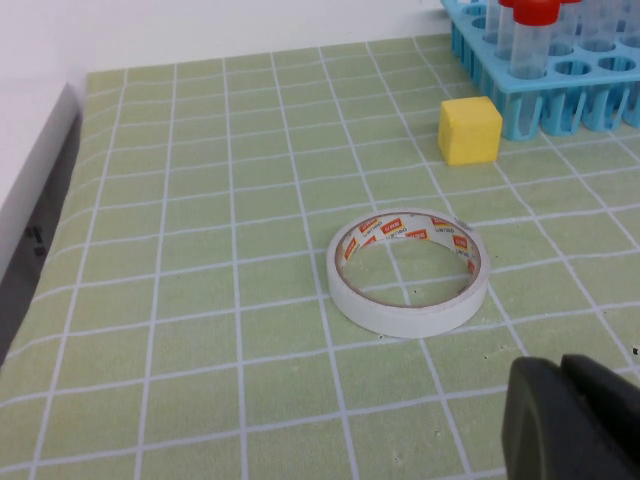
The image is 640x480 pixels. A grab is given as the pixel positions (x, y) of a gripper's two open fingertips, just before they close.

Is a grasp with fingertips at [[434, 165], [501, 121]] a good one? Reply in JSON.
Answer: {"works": false, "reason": "blocked"}

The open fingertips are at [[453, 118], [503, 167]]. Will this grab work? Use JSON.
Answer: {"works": true}

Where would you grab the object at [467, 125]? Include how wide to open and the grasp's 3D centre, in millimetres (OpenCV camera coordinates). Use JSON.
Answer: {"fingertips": [[429, 145], [505, 140]], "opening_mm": 54, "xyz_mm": [106, -76, 446]}

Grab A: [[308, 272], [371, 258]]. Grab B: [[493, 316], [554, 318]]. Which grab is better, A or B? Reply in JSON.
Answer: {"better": "A", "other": "misses"}

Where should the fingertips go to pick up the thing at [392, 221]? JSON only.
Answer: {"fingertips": [[450, 274], [506, 276]]}

